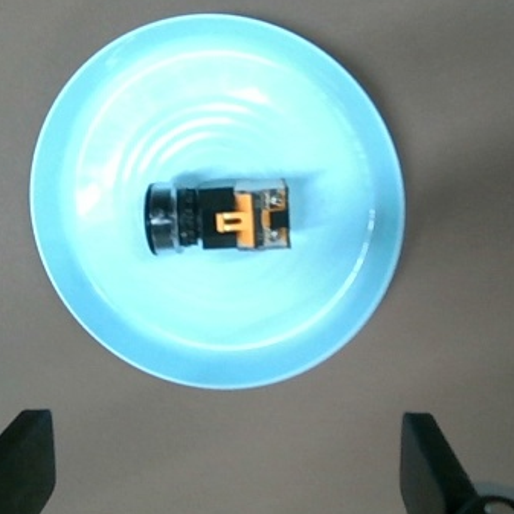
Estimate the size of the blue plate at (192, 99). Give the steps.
Real span ≈ 18.6 cm
Edge pixels: (217, 14), (217, 388)
Span in the image = 388 − 14 = 374 px
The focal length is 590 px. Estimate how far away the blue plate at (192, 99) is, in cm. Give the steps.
Distance from the camera = focal length × real span ÷ span in the image = 590 × 18.6 ÷ 374 = 29.3 cm
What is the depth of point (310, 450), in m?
0.327
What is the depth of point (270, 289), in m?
0.304
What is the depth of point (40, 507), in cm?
14.3
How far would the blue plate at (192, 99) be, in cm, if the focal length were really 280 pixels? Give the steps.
Distance from the camera = focal length × real span ÷ span in the image = 280 × 18.6 ÷ 374 = 13.9 cm
